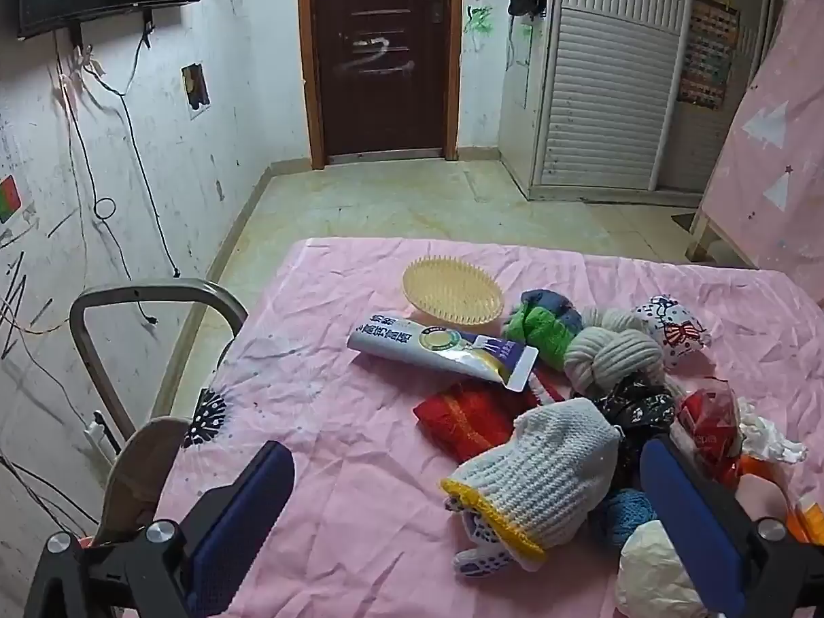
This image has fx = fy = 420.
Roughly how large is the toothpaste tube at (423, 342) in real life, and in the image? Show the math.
Real size ≈ 11.9 cm
Edges: (357, 325), (531, 371)
Apparent size = √((531 - 357)² + (371 - 325)²) = 180 px
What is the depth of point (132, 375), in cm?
88.6
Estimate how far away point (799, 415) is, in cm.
25.4
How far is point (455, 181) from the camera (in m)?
2.26
